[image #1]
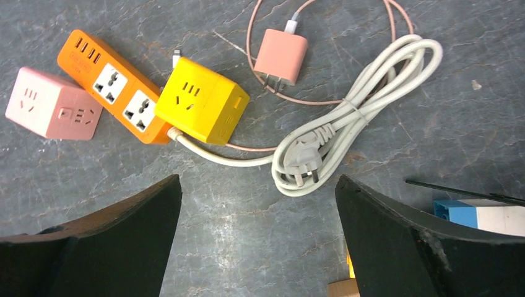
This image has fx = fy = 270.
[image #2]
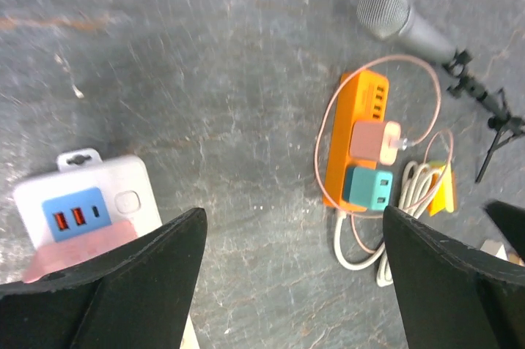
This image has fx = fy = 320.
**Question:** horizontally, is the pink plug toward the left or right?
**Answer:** right

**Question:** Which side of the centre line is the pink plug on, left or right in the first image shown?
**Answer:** left

